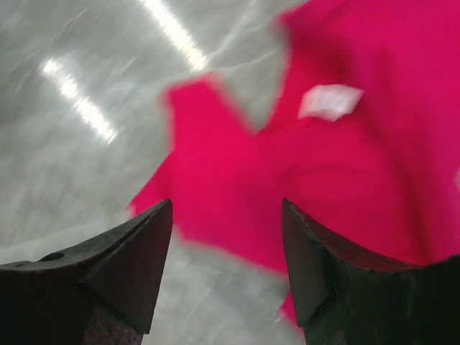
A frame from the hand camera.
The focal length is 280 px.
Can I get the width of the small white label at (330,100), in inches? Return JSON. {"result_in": 1.2}
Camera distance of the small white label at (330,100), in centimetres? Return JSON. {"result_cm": 23.9}
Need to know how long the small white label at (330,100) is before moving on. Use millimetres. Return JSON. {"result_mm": 46}
